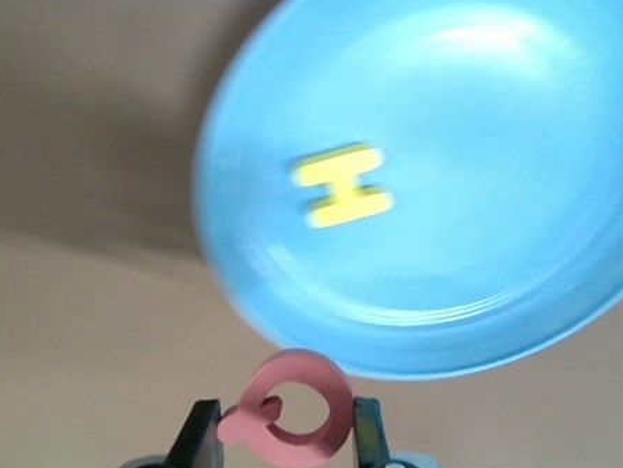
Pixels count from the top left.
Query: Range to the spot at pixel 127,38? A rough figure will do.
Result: 18 cm
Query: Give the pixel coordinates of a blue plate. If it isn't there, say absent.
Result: 572,169
